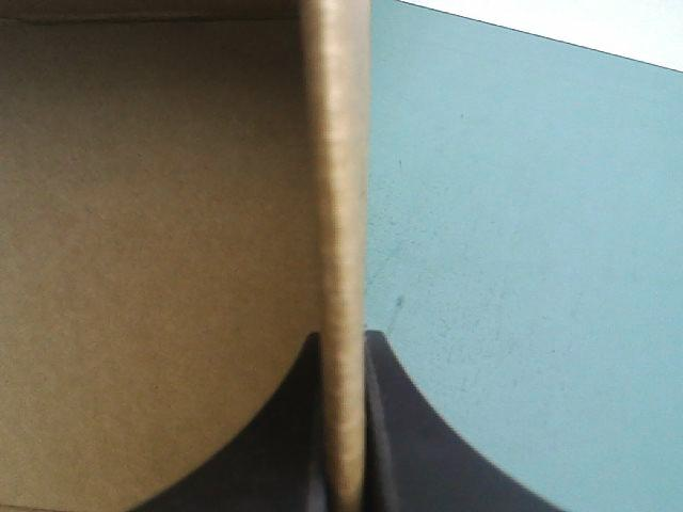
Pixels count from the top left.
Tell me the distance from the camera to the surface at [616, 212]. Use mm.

505

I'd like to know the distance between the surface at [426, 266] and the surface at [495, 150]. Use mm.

149

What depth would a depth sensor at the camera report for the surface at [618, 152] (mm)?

536

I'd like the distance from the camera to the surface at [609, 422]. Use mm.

422

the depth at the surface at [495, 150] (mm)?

534

